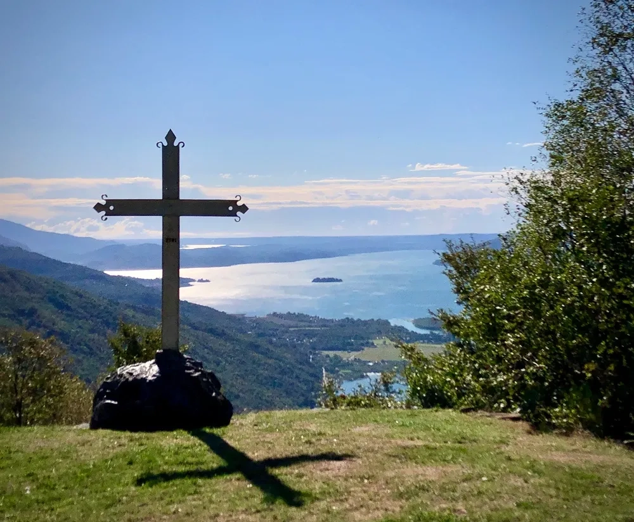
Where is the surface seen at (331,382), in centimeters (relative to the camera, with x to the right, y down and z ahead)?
(48, 407, 2062)

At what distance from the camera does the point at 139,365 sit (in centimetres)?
1070

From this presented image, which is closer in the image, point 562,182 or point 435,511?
point 435,511

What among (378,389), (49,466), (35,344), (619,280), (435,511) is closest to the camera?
(435,511)

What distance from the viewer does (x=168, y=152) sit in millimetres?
10773

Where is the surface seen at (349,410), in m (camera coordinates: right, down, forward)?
(0.68, 3.13, 12.84)

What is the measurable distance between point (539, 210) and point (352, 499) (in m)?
7.37

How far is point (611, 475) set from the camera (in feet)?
23.4

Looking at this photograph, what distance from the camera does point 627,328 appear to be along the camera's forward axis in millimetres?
9234

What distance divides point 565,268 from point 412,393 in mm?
7214

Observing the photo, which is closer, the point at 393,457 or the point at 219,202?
the point at 393,457

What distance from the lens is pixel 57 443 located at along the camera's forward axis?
8.91 m

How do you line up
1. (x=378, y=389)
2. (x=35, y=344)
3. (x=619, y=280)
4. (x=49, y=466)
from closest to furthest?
(x=49, y=466) < (x=619, y=280) < (x=378, y=389) < (x=35, y=344)

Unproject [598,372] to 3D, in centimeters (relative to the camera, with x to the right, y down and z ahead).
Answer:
(459, 183, 1004)

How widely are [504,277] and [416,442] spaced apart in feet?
15.2

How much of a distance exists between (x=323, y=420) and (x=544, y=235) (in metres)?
5.36

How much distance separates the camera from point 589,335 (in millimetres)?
9766

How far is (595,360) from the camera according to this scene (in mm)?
9891

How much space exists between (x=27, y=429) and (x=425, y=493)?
7.08 metres

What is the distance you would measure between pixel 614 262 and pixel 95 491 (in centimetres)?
809

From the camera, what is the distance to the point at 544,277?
34.4 ft

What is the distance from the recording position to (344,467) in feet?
24.8
